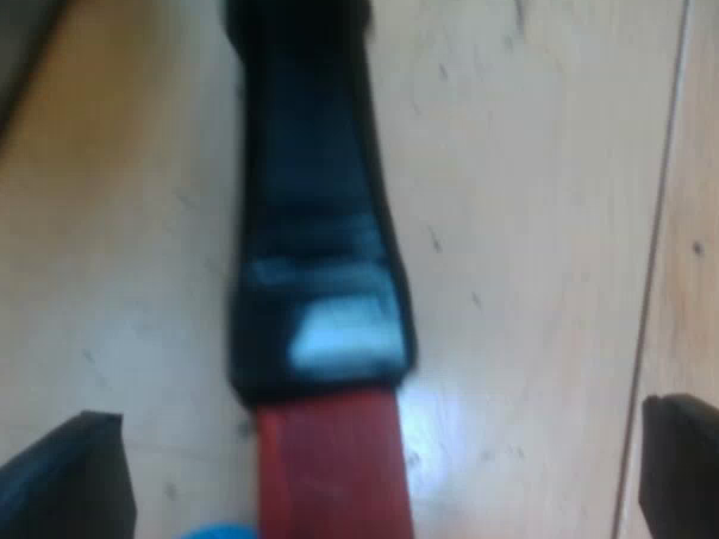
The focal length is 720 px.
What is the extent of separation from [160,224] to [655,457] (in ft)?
0.677

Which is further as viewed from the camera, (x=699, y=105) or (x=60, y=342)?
(x=699, y=105)

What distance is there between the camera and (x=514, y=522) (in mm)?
241

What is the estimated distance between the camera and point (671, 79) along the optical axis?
0.308m

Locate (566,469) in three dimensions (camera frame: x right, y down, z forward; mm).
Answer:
(71, 69, 248)

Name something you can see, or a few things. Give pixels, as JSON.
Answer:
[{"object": "dark handle", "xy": [314, 201]}]

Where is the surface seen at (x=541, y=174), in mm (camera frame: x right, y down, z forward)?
(72, -38, 289)

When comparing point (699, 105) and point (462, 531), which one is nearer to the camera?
point (462, 531)

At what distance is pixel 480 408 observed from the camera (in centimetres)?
25.4

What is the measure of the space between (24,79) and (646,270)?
0.250 metres

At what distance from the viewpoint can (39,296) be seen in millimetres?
261

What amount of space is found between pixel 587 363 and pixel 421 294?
0.212ft

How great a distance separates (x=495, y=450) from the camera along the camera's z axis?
0.249 m

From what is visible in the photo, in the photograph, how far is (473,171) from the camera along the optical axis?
0.288 metres

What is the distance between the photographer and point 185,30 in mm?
307

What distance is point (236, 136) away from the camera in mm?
290

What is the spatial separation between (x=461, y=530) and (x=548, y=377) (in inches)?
2.44

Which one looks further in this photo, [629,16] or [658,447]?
[629,16]
